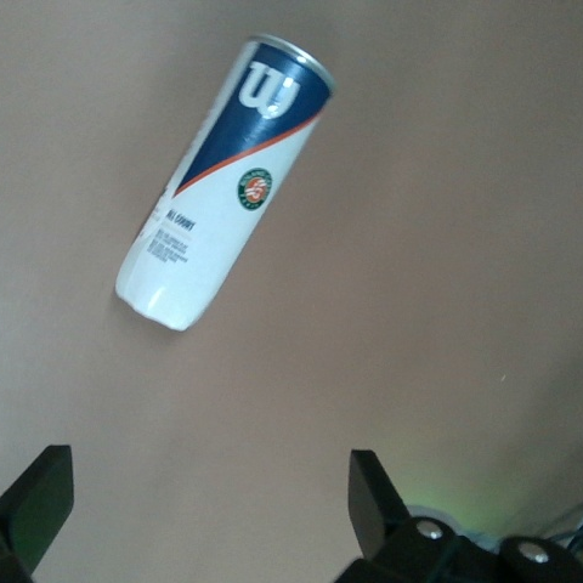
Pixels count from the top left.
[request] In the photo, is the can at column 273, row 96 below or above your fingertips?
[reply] above
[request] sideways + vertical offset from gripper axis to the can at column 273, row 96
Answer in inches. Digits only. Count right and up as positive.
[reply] [+1.3, +7.2]
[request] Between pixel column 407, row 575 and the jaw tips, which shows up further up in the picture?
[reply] the jaw tips
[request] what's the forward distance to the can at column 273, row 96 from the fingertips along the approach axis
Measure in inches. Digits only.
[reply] 6.5
